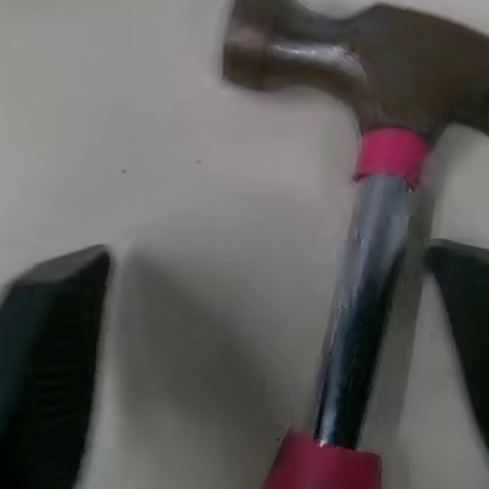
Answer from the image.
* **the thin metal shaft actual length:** 4 centimeters
